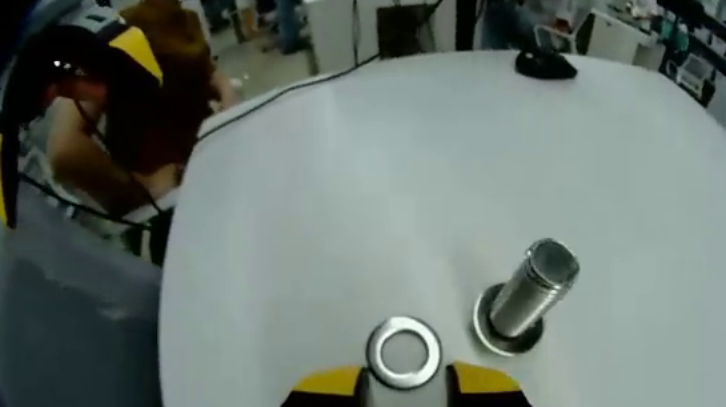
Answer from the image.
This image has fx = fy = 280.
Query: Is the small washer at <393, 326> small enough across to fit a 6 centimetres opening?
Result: yes
